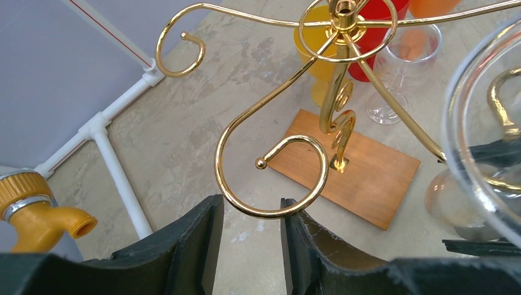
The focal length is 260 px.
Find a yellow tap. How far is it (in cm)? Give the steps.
Pixel: (40, 221)
Edges: (30, 170), (57, 243)
Size in pixels = √((57 - 30)² + (243 - 170)²) = 78 px
Actual size ≈ 6.7 cm
Depth = focal length × actual size / size in pixels = 260 × 6.7 / 78 = 22.3 cm
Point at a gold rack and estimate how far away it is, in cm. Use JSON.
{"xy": [346, 27], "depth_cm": 15.3}
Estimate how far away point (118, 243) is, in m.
0.521
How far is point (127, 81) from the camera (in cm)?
60.5
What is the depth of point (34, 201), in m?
0.211
